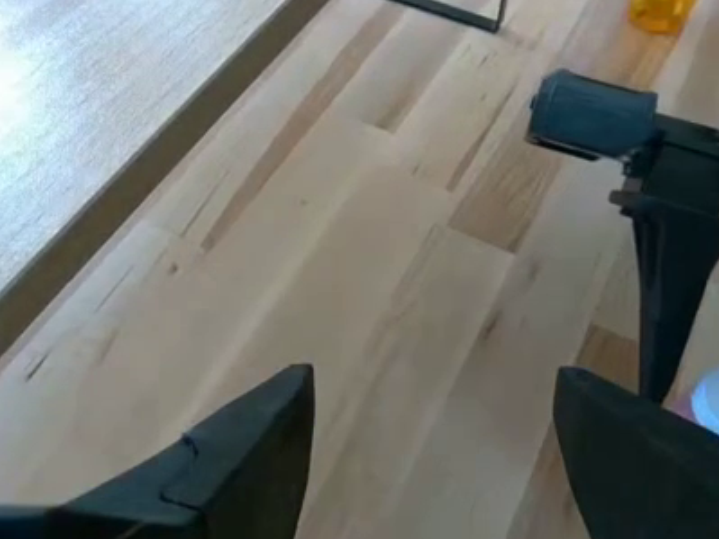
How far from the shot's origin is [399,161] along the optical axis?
319 millimetres

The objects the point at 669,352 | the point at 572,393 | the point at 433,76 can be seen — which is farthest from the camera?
the point at 433,76

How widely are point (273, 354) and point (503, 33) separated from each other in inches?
9.99

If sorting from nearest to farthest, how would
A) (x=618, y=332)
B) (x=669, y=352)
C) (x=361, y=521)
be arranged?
1. (x=669, y=352)
2. (x=361, y=521)
3. (x=618, y=332)

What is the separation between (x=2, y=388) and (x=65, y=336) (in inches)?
1.30

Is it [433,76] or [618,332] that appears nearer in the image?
[618,332]

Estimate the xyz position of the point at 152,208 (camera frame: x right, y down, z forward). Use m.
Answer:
(-0.107, -0.031, 0.310)

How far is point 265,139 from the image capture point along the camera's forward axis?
0.33 meters

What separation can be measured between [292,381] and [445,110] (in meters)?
0.27

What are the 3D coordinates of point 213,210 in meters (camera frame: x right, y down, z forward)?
(-0.075, -0.030, 0.307)

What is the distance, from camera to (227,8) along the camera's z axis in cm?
15.5

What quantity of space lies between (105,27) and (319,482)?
0.571ft

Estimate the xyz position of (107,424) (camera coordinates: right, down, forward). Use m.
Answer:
(-0.107, 0.066, 0.250)

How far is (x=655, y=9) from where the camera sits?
36.6 centimetres

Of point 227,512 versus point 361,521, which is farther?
point 361,521

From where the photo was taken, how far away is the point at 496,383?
250 mm

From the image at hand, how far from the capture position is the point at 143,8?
15.6 cm

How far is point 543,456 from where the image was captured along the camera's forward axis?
0.23 meters

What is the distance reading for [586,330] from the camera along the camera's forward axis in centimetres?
26.1

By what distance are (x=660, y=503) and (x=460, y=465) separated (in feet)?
0.56

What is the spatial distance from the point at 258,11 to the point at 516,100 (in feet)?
0.73

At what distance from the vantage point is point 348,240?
0.29 metres
